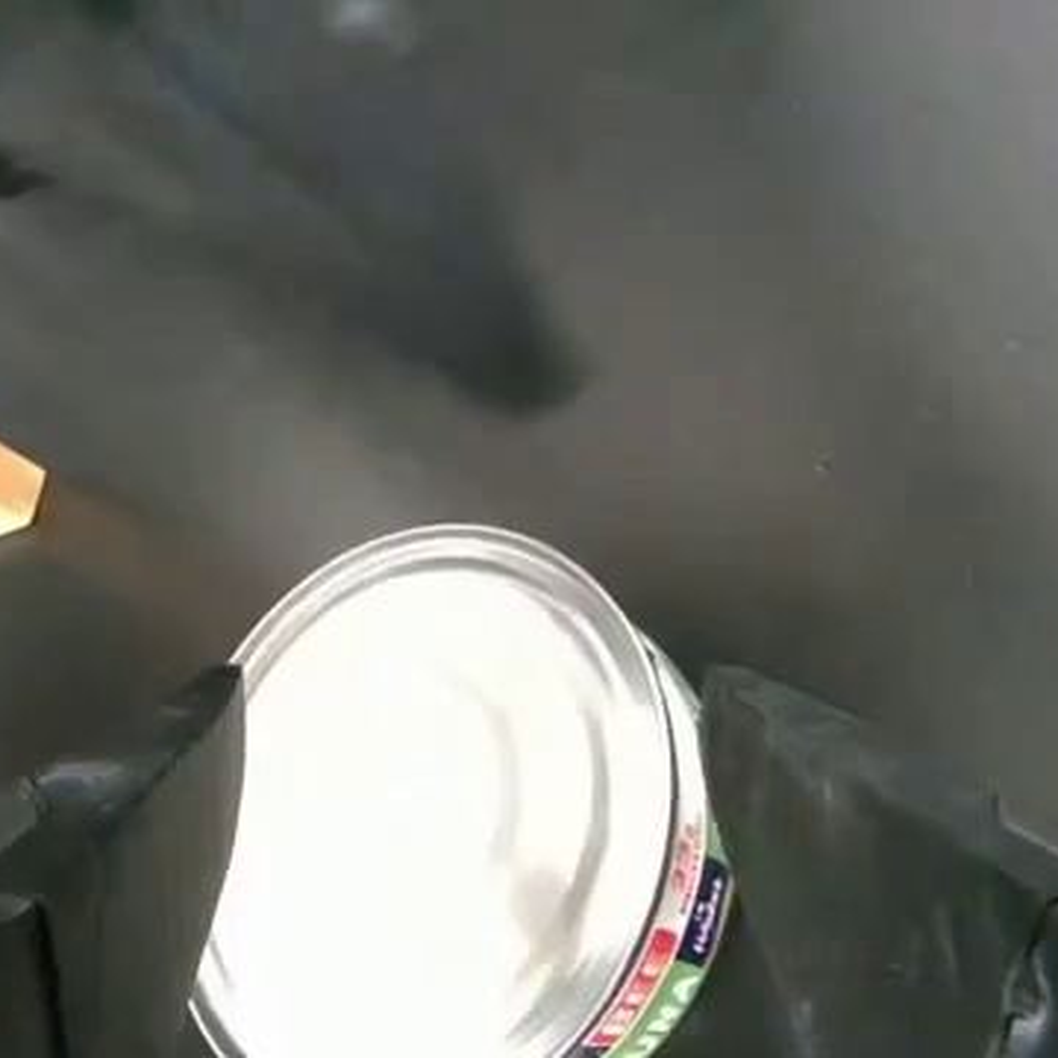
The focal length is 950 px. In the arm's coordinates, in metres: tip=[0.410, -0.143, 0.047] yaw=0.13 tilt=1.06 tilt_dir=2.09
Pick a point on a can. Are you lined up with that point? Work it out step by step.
Can: at (448, 794)
Where the gripper would land if it went straight down: (582, 770)
Error right in the picture ≈ -0.021 m
Error up in the picture ≈ 0.001 m
Picture right, in the arm's axes = (cos(yaw), sin(yaw)) = (cos(0.13), sin(0.13)) = (0.992, 0.130)
Picture up, in the arm's axes = (-sin(yaw), cos(yaw)) = (-0.130, 0.992)
Move = error right × picture right + error up × picture up = -0.021 × (0.992, 0.130) + 0.001 × (-0.130, 0.992) = (-0.021, -0.002) m
Goal = tip + move = (0.410, -0.143) + (-0.021, -0.002) = (0.389, -0.145) m
Distance to move = √((-0.021)² + (-0.002)²) = 0.021 m
Lined up (within 0.02 m)? 0.021 ≥ 0.02, so no
